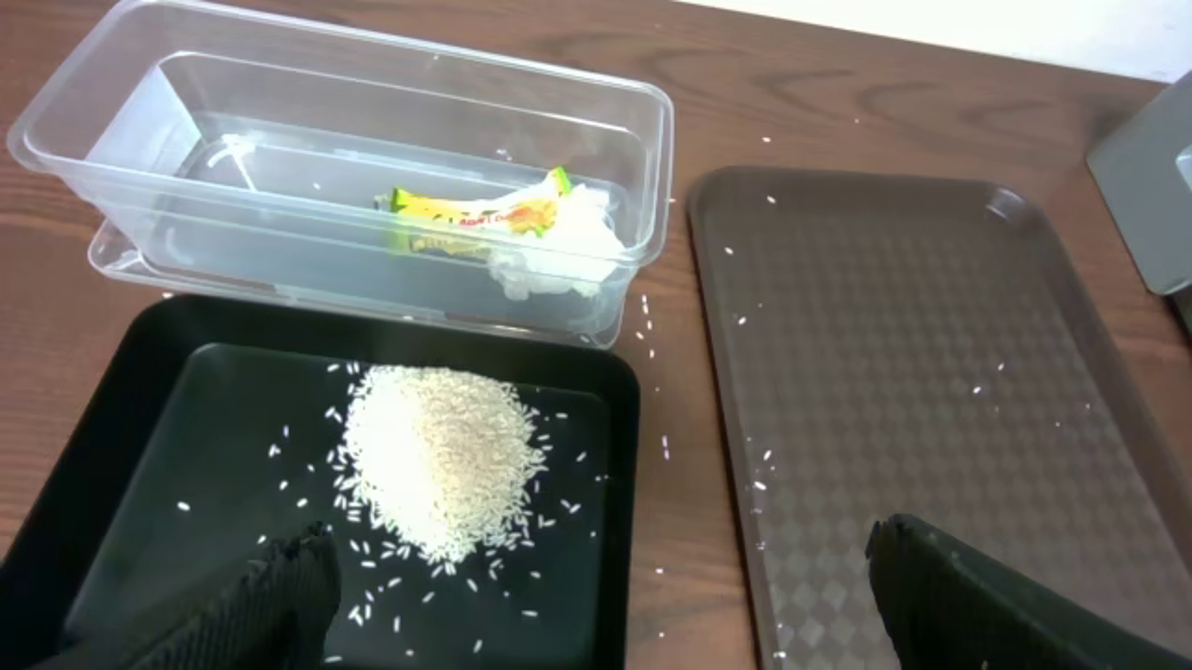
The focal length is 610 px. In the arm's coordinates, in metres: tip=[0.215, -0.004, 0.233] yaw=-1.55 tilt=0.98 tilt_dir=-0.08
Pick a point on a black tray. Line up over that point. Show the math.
Black tray: at (170, 375)
Where the gripper would land: (523, 636)
Offset right in the image ≈ -0.206 m
Offset up in the image ≈ 0.127 m
Image right, in the arm's axes = (cos(yaw), sin(yaw)) = (cos(-1.55), sin(-1.55)) = (0.021, -1.000)
Image up, in the arm's axes = (-sin(yaw), cos(yaw)) = (1.000, 0.021)
Move = offset right × image right + offset up × image up = -0.206 × (0.021, -1.000) + 0.127 × (1.000, 0.021) = (0.123, 0.209) m
New position = tip + move = (0.215, -0.004) + (0.123, 0.209) = (0.338, 0.205) m
Distance to move = √(0.123² + 0.209²) = 0.243 m
Lined up already (within 0.02 m)? 0.243 ≥ 0.02, so no
